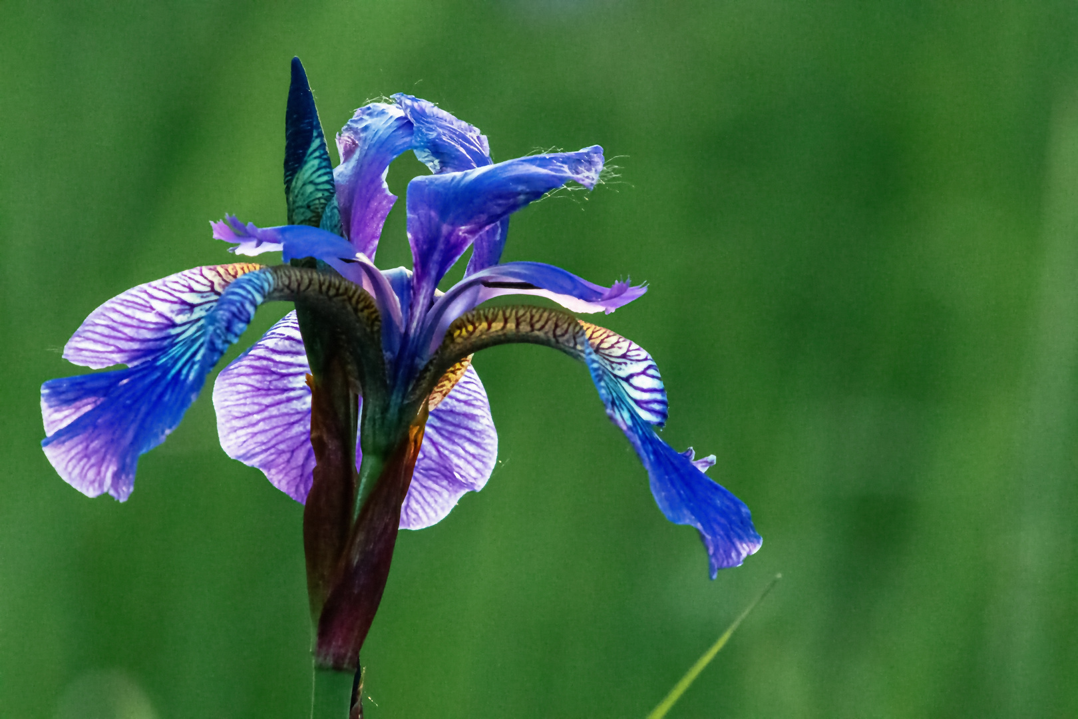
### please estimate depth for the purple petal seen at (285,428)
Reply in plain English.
I'd estimate 21.8 centimetres.

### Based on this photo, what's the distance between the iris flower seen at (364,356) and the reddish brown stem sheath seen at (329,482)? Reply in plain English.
Straight line: 1.5 centimetres.

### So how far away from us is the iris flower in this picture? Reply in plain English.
Approximately 19.1 centimetres.

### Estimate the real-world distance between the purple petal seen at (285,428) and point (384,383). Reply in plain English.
About 3.1 centimetres, straight-line.

